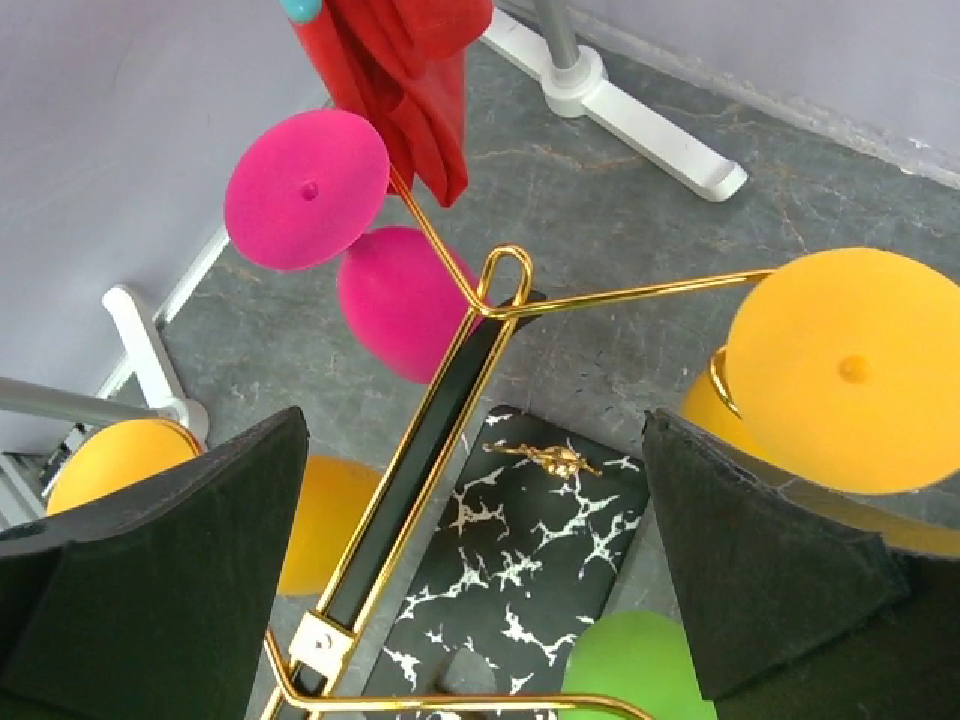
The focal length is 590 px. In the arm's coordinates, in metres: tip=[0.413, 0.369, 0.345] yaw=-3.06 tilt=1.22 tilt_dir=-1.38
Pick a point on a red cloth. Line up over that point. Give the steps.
Red cloth: at (387, 56)
Where the gripper would land: (592, 511)
Error right in the image ≈ -0.056 m
Error up in the image ≈ 0.184 m
Image right, in the arm's axes = (cos(yaw), sin(yaw)) = (cos(-3.06), sin(-3.06)) = (-0.997, -0.082)
Image up, in the arm's axes = (-sin(yaw), cos(yaw)) = (0.082, -0.997)
Move = error right · image right + error up · image up = -0.056 · (-0.997, -0.082) + 0.184 · (0.082, -0.997) = (0.071, -0.179) m
New position = tip + move = (0.413, 0.369) + (0.071, -0.179) = (0.484, 0.190) m
Length of the move = √(0.071² + (-0.179)²) = 0.193 m
Lined up to begin with (within 0.02 m)? 0.193 ≥ 0.02, so no
